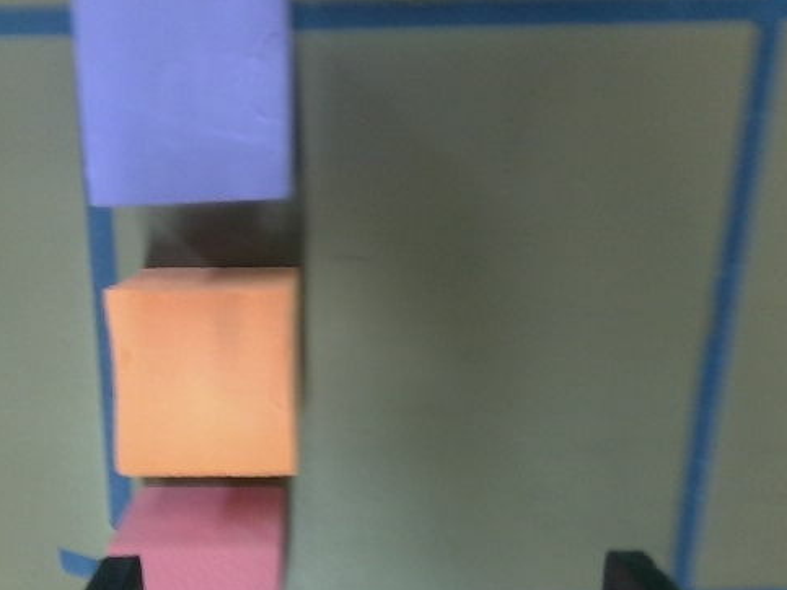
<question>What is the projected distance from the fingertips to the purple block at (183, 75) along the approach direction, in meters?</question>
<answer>0.085 m.</answer>
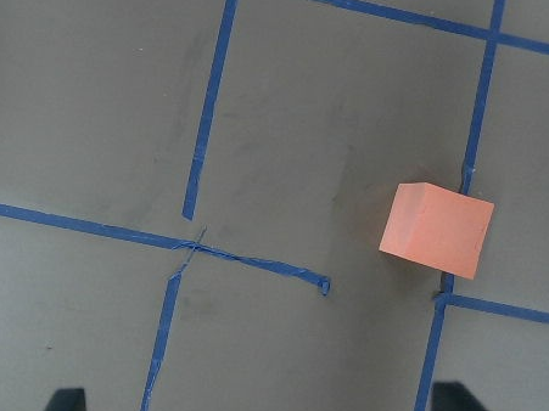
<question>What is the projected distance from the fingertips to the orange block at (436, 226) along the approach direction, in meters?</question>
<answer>0.284 m.</answer>
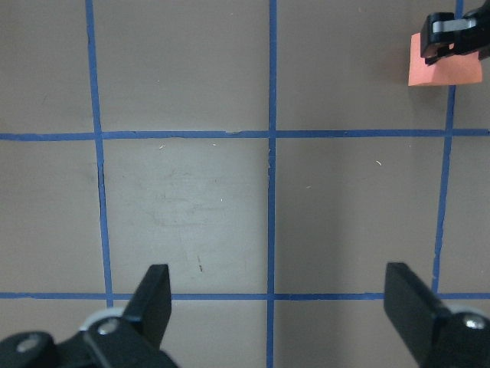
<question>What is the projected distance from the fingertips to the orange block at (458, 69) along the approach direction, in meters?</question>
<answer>0.289 m.</answer>
